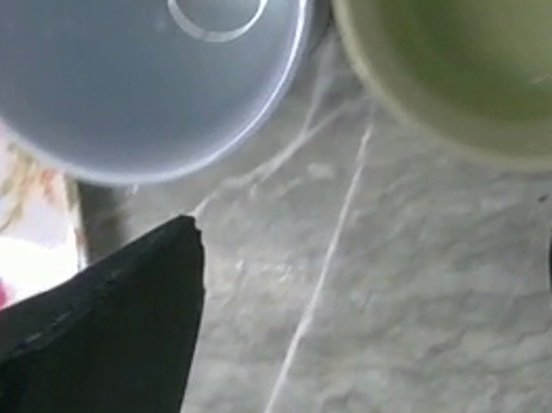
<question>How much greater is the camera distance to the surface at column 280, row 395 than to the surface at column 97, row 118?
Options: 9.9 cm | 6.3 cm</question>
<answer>9.9 cm</answer>
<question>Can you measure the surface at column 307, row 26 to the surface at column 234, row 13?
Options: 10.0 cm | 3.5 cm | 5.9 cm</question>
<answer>10.0 cm</answer>
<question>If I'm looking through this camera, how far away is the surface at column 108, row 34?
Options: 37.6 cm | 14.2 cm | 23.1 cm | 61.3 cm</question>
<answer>23.1 cm</answer>
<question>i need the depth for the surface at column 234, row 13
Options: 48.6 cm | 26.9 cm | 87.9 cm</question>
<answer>26.9 cm</answer>
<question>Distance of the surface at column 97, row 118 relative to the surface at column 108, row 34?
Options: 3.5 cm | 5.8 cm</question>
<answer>3.5 cm</answer>
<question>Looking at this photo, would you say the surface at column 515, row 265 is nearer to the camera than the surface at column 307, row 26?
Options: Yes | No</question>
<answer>No</answer>
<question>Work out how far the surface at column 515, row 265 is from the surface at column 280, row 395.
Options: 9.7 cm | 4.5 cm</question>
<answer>9.7 cm</answer>
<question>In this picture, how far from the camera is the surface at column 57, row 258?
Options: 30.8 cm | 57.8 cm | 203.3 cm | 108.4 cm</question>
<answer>30.8 cm</answer>
